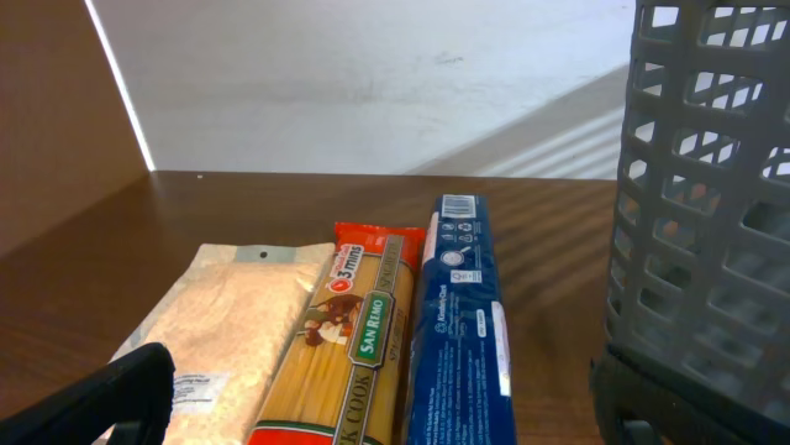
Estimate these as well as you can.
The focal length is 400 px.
Prompt: The orange spaghetti pack at (330, 399) sideways from the fingers: how far? Answer in inches. Leave out the unit. Use signs: + is left.
Response: 1.7

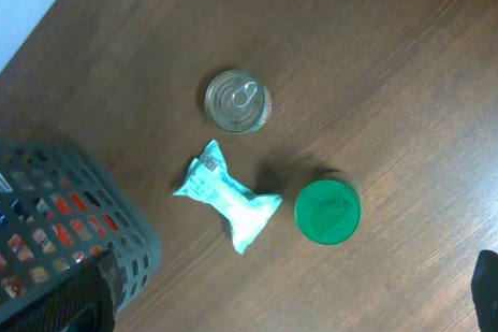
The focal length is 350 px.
Prompt: The packet at (211, 188) sideways from the fingers: how far? Answer in inches. Leave out the unit. Count left as positive.
Response: 4.1

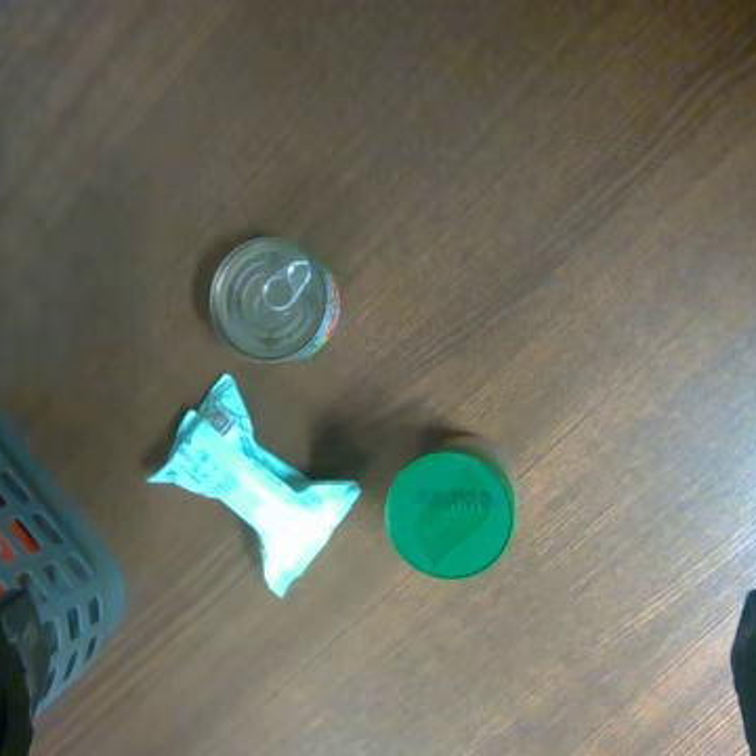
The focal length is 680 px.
Prompt: The green-lidded jar at (452, 492) sideways from the fingers: how far? Answer in inches. Leave out the unit. Count left as positive.
Response: -1.1

